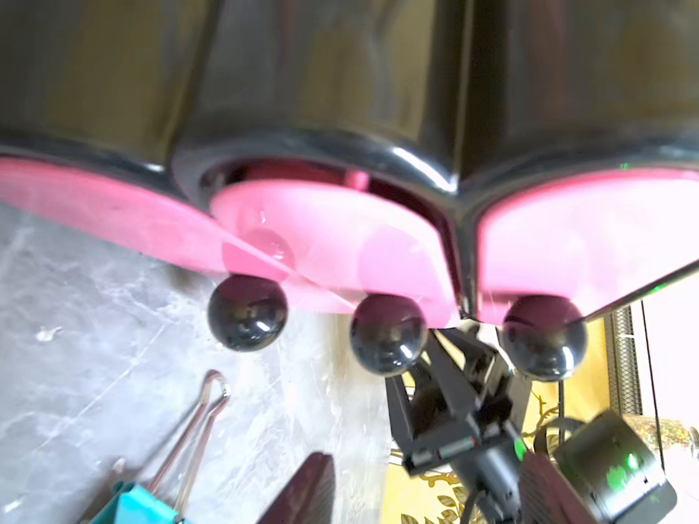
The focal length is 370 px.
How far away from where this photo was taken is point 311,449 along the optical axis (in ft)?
1.03

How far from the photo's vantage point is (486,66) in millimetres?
57

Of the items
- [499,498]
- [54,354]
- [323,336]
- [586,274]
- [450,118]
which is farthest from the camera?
[323,336]

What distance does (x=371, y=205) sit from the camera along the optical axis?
0.07 m

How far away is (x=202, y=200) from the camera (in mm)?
80

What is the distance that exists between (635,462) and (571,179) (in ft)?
0.95

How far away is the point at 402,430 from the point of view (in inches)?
10.64

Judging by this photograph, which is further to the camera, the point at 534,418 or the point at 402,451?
the point at 534,418

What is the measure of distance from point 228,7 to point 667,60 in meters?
0.07

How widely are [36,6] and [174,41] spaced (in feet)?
0.09

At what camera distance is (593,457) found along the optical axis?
244mm

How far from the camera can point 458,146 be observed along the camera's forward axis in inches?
2.31

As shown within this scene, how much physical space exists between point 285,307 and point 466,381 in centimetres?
16.1

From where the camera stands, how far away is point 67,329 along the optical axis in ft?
0.45

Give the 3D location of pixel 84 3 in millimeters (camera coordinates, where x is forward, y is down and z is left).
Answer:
(75, -42, 44)

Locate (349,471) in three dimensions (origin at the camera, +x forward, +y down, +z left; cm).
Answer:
(41.1, 21.3, -0.3)

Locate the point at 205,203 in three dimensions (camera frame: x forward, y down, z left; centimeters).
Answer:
(8.1, -1.1, 2.8)

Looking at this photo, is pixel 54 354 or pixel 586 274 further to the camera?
pixel 54 354

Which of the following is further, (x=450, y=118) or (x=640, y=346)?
(x=640, y=346)

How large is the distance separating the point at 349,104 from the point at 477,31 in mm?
25

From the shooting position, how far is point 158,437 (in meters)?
0.17

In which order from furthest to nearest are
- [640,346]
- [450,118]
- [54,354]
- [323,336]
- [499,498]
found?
1. [640,346]
2. [323,336]
3. [499,498]
4. [54,354]
5. [450,118]

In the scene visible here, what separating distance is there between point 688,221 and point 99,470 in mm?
185
